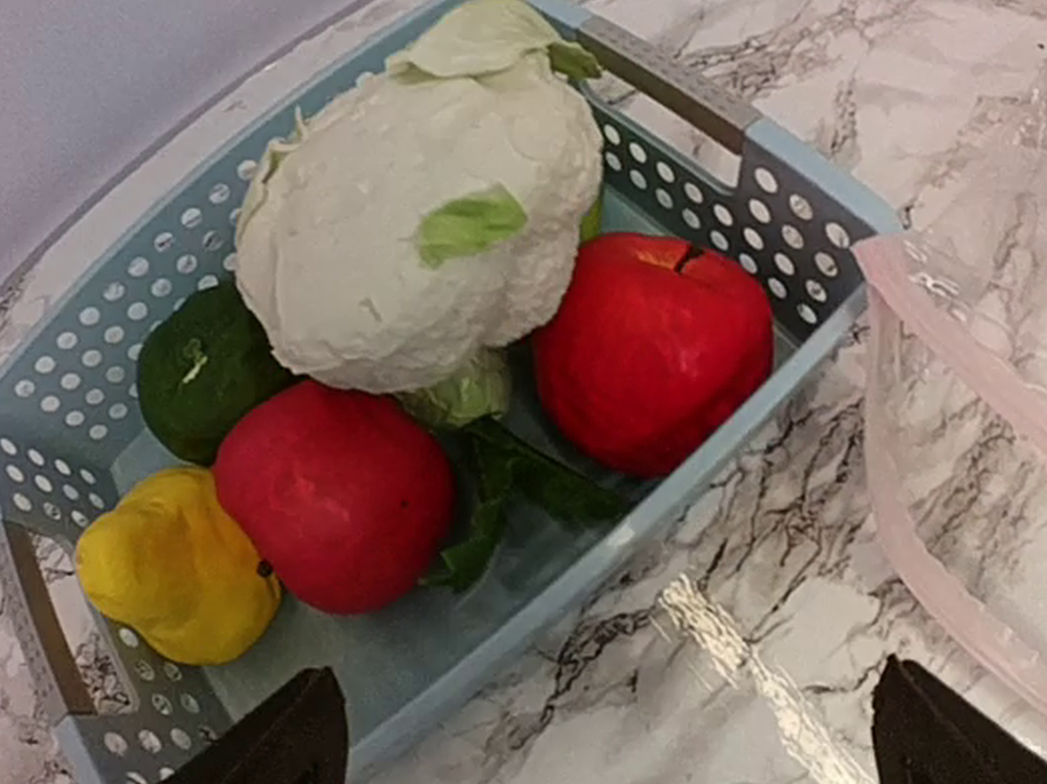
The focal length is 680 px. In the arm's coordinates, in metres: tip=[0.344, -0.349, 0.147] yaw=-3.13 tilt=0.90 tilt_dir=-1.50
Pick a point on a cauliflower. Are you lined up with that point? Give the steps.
Cauliflower: at (410, 233)
Where the gripper would land, going straight down: (646, 694)
Gap right in the image: about -0.042 m
Gap up in the image: about 0.094 m
Image right, in the arm's axes = (cos(yaw), sin(yaw)) = (cos(-3.13), sin(-3.13)) = (-1.000, -0.012)
Image up, in the arm's axes = (-sin(yaw), cos(yaw)) = (0.012, -1.000)
Move = gap right * image right + gap up * image up = -0.042 * (-1.000, -0.012) + 0.094 * (0.012, -1.000) = (0.043, -0.093) m
Target = tip + move = (0.344, -0.349) + (0.043, -0.093) = (0.387, -0.442) m
Distance to move = sqrt(0.043^2 + (-0.093)^2) = 0.102 m
Lined up (within 0.02 m)? 0.102 >= 0.02, so no
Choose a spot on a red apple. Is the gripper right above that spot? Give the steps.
Red apple: at (654, 349)
Where the gripper would land, going straight down: (646, 694)
Gap right in the image: about 0.009 m
Gap up in the image: about 0.090 m
Image right, in the arm's axes = (cos(yaw), sin(yaw)) = (cos(-3.13), sin(-3.13)) = (-1.000, -0.012)
Image up, in the arm's axes = (-sin(yaw), cos(yaw)) = (0.012, -1.000)
Move = gap right * image right + gap up * image up = 0.009 * (-1.000, -0.012) + 0.090 * (0.012, -1.000) = (-0.008, -0.090) m
Target = tip + move = (0.344, -0.349) + (-0.008, -0.090) = (0.336, -0.439) m
Distance to move = sqrt((-0.008)^2 + (-0.090)^2) = 0.090 m
Lined up (within 0.02 m)? 0.090 >= 0.02, so no
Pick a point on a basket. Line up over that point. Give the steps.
Basket: at (61, 444)
Where the gripper would land, going straight down: (646, 694)
Gap right in the image: about -0.252 m
Gap up in the image: about 0.083 m
Image right, in the arm's axes = (cos(yaw), sin(yaw)) = (cos(-3.13), sin(-3.13)) = (-1.000, -0.012)
Image up, in the arm's axes = (-sin(yaw), cos(yaw)) = (0.012, -1.000)
Move = gap right * image right + gap up * image up = -0.252 * (-1.000, -0.012) + 0.083 * (0.012, -1.000) = (0.253, -0.080) m
Target = tip + move = (0.344, -0.349) + (0.253, -0.080) = (0.597, -0.429) m
Distance to move = sqrt(0.253^2 + (-0.080)^2) = 0.265 m
Lined up before the move (within 0.02 m)? 0.265 >= 0.02, so no
